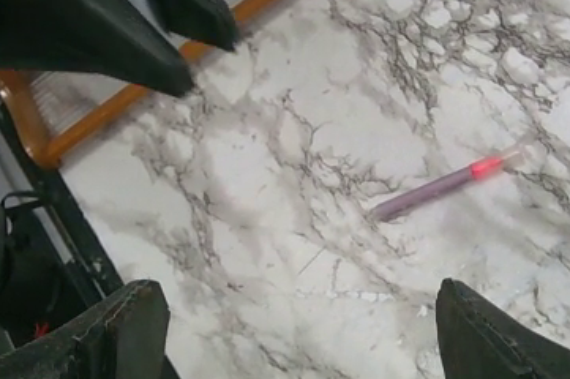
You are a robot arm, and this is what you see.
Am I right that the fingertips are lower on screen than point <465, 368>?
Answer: no
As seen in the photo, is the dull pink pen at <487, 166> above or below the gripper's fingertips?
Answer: above
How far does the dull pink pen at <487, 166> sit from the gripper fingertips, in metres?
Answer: 0.347 meters
